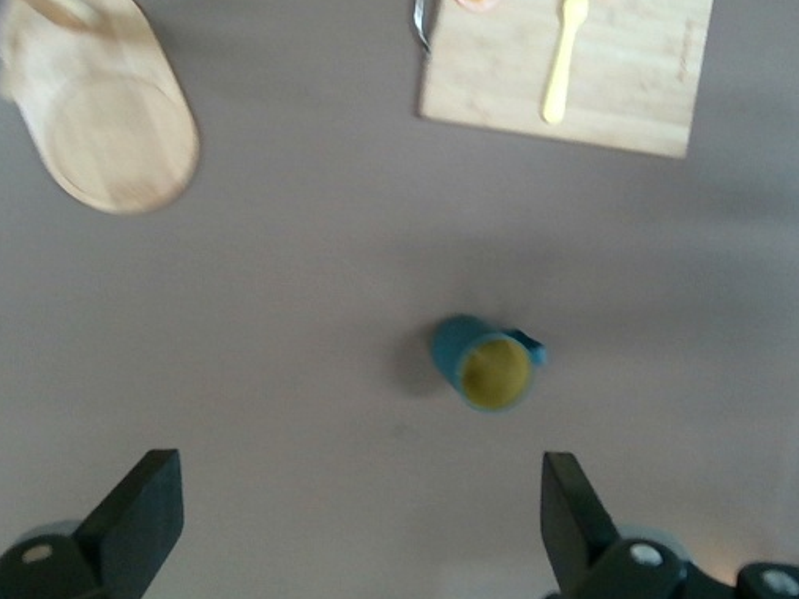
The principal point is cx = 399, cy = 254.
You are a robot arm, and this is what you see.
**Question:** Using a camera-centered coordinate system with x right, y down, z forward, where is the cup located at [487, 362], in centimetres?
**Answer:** (9.4, 11.6, 65.9)

